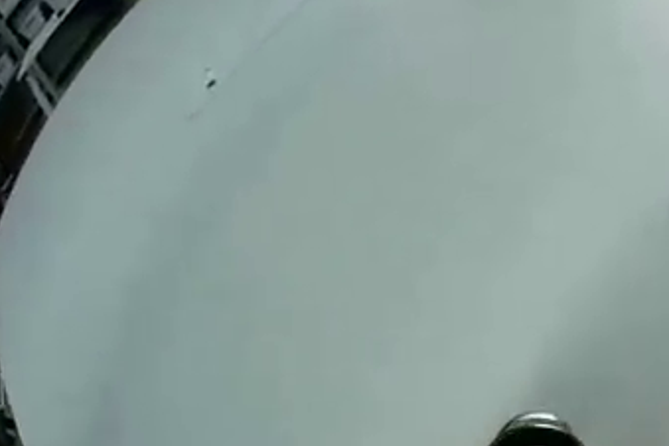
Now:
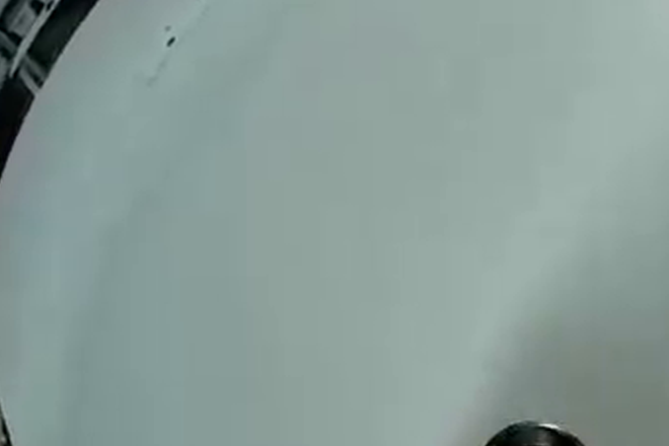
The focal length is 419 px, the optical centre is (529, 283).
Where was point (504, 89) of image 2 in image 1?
[509, 165]
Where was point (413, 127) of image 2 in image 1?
[438, 192]
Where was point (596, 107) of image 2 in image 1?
[581, 181]
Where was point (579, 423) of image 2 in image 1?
[565, 421]
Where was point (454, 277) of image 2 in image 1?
[472, 311]
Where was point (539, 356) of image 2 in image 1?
[535, 371]
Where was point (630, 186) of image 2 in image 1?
[605, 244]
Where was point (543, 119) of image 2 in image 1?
[540, 190]
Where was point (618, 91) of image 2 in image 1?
[598, 168]
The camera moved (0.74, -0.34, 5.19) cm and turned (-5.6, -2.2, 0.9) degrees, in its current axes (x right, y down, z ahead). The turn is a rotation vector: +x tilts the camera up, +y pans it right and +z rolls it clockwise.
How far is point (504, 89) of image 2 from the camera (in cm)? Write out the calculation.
Same point in image 1: (509, 165)
Lens distortion: too large to triangulate
Depth: about 16.8 cm
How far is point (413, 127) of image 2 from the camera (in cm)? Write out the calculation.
Same point in image 1: (438, 192)
Lens distortion: too large to triangulate
Depth: about 16.7 cm
